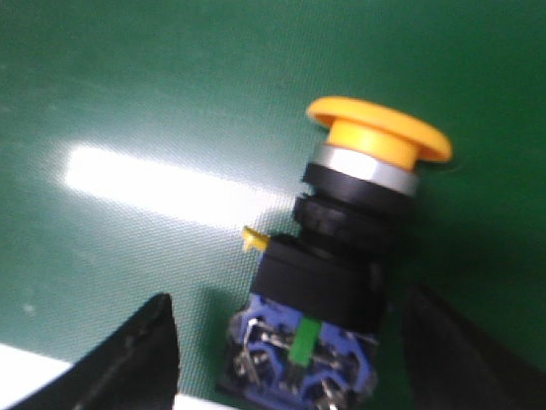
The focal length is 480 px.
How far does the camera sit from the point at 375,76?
15.2cm

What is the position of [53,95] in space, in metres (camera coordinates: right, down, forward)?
(-0.072, -0.036, 0.163)

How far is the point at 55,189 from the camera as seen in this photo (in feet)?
0.527

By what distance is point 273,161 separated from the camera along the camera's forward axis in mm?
154

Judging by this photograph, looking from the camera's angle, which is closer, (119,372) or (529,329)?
(119,372)

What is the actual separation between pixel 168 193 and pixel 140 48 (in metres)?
0.049

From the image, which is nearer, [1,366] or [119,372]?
[119,372]

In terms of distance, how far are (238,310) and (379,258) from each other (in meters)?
0.045

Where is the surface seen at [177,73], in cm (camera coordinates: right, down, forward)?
(-3.1, -4.3, 15.9)

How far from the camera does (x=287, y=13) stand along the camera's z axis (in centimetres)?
15.6

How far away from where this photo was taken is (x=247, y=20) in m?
0.158

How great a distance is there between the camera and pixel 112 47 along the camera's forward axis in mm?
162

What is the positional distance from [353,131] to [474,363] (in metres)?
0.064

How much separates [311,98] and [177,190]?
5.2cm

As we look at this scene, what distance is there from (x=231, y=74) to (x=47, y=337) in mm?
102

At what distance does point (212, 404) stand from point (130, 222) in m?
0.062

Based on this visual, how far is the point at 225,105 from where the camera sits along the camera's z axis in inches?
6.16

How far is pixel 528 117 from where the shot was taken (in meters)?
0.146

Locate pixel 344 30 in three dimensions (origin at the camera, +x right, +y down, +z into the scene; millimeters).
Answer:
(23, -56, 154)

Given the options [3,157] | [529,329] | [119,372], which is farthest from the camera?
[3,157]

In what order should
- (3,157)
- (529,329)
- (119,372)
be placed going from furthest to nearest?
(3,157)
(529,329)
(119,372)

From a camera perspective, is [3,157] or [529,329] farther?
[3,157]

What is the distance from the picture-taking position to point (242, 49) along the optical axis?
15.7 cm
